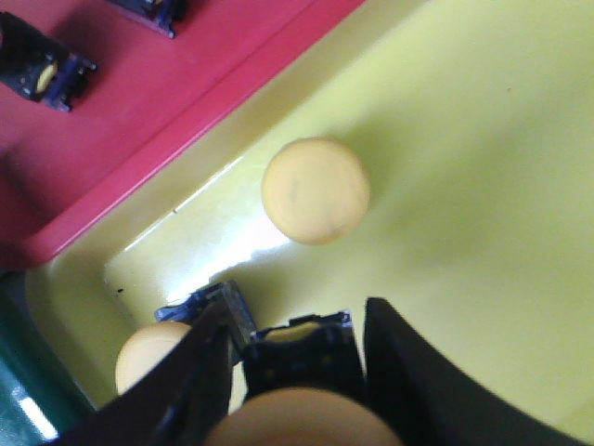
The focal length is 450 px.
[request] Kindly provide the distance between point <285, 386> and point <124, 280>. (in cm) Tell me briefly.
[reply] roughly 16.8 cm
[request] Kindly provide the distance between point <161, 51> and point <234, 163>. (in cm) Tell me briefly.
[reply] roughly 7.2 cm
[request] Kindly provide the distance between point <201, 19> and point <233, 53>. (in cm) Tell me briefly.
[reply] roughly 2.5 cm
